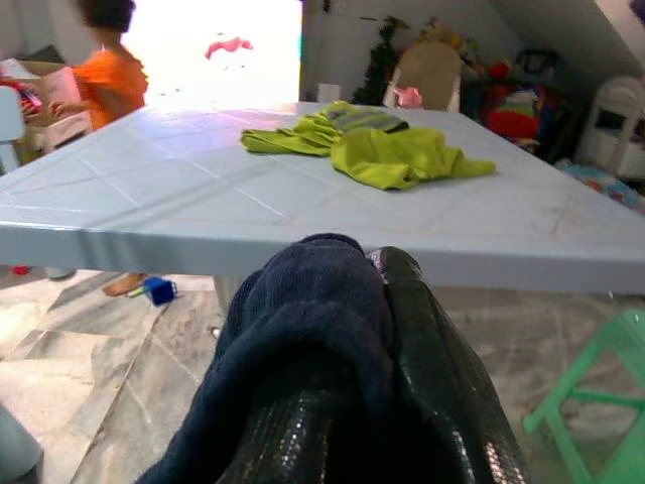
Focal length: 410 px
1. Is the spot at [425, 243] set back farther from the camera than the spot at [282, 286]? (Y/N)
Y
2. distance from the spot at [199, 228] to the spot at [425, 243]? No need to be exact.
196 mm
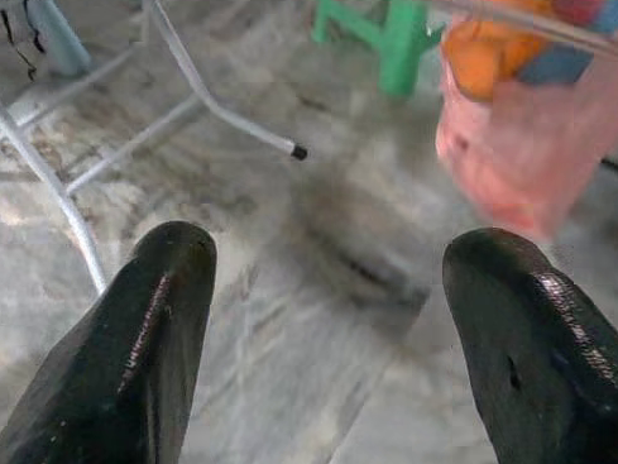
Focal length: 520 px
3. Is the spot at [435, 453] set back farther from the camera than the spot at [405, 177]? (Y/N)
N
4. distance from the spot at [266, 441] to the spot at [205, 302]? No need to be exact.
746 mm
